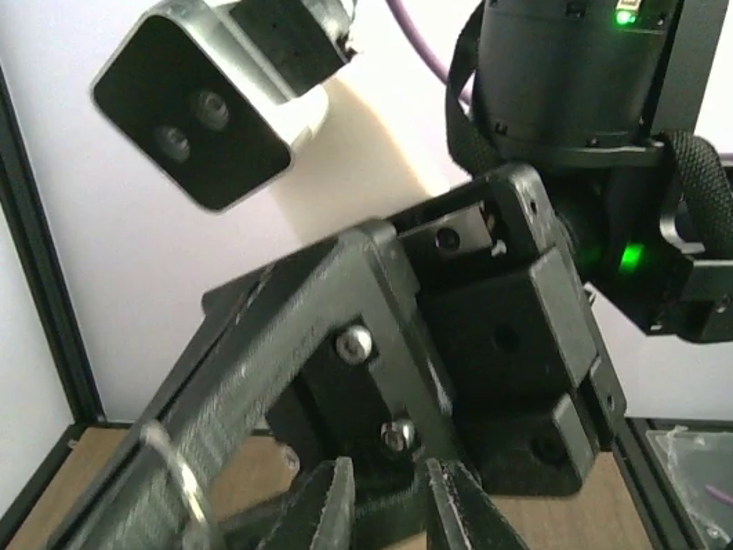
Determine whether the point at x=572, y=503 is positioned at a distance of less than 0.43 m from the camera. Return a boolean. false
Quick one: depth of the point at x=530, y=142? Tell me briefly. Its depth is about 0.169 m.
What's the depth to the point at x=377, y=502? Tell me briefly. Approximately 0.100 m.
Depth to the point at x=403, y=268, please. Tell me briefly. Its depth is about 0.114 m.
